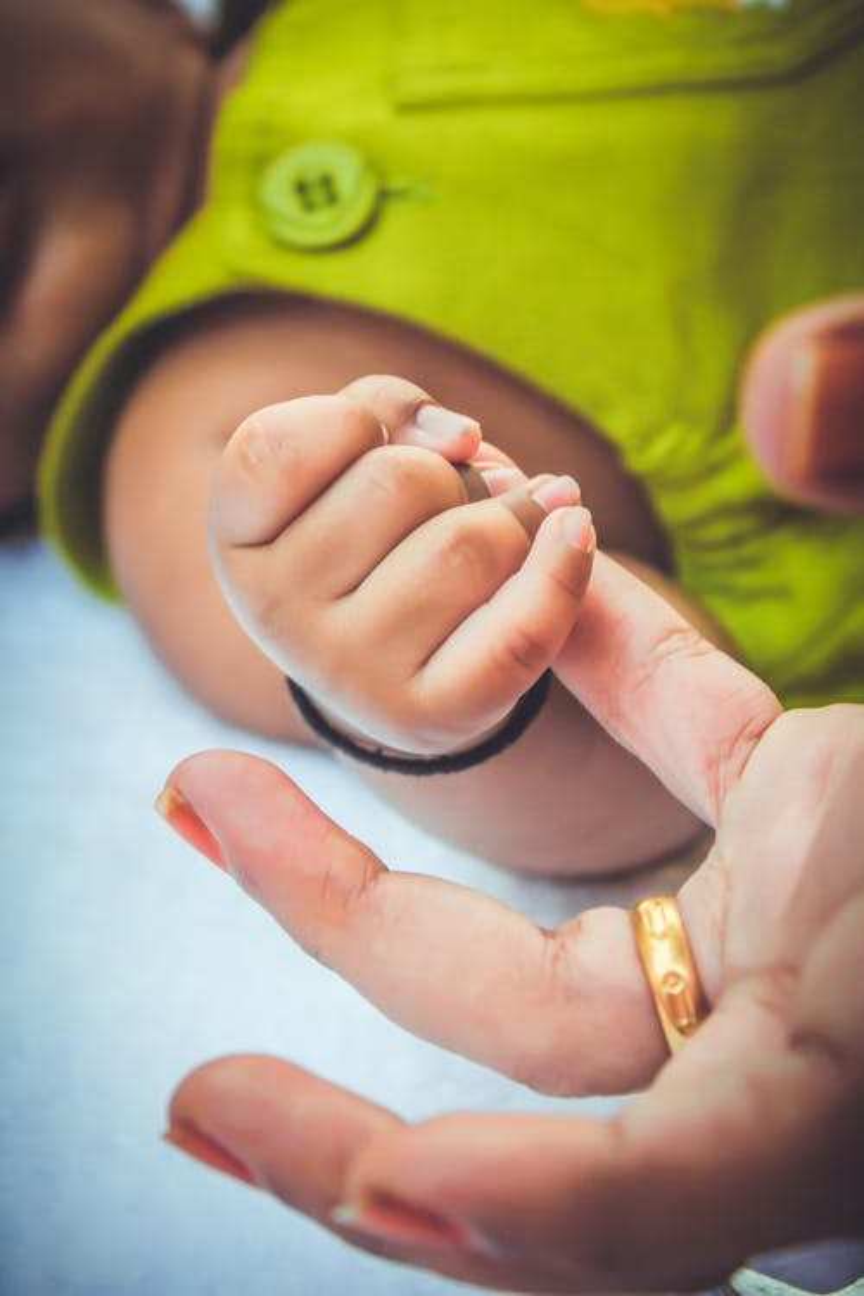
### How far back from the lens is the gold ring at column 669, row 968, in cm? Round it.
Around 19 cm.

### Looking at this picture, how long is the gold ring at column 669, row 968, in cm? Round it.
Around 2 cm.

